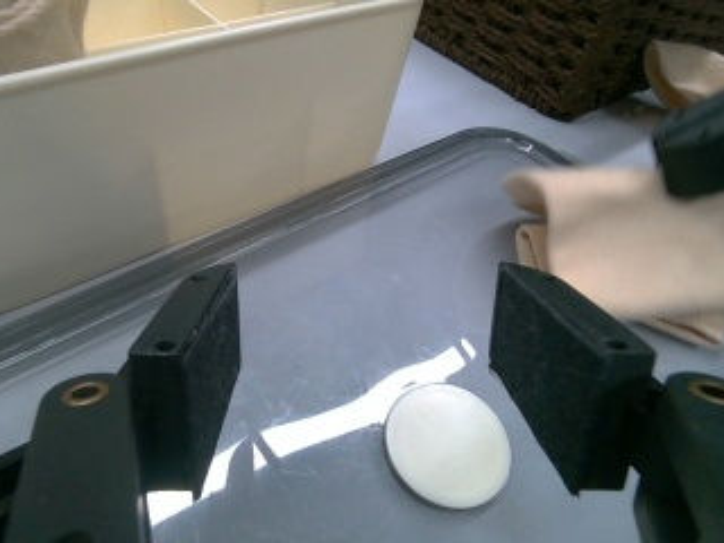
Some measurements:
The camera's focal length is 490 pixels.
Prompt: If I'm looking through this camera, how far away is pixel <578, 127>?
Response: Around 27.5cm

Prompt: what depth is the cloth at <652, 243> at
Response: Around 17.4cm

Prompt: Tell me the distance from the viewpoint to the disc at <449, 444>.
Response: Around 13.8cm

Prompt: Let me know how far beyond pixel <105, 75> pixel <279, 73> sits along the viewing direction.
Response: Around 3.6cm

